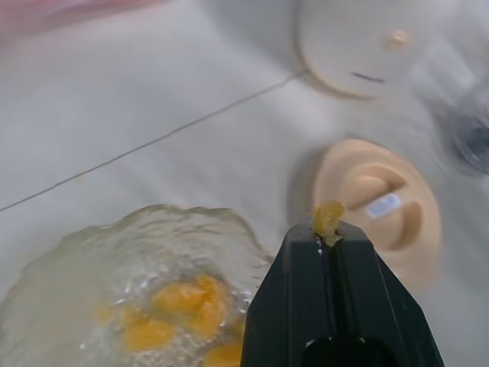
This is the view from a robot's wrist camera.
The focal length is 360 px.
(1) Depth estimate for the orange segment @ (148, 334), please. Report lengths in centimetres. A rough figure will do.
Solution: 21 centimetres.
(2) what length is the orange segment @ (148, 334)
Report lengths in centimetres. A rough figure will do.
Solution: Maybe 3 centimetres.
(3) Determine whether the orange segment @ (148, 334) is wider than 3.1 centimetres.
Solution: no
